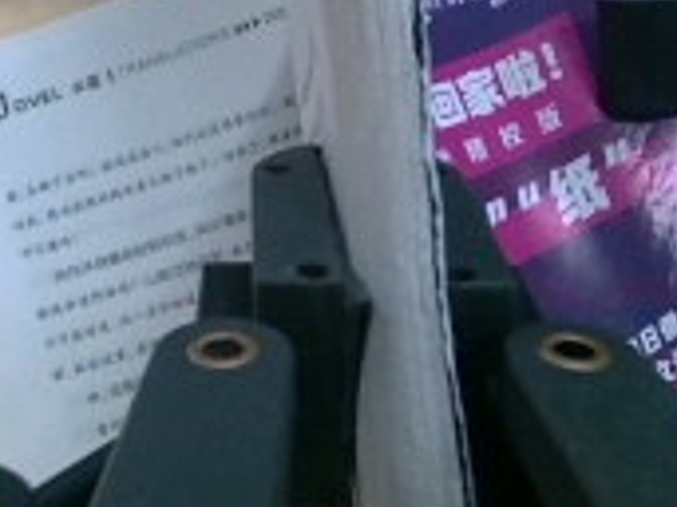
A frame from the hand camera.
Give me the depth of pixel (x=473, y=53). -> 0.175 meters.
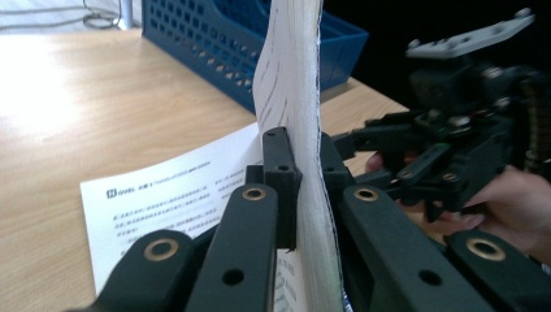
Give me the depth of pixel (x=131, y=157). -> 0.250 meters.
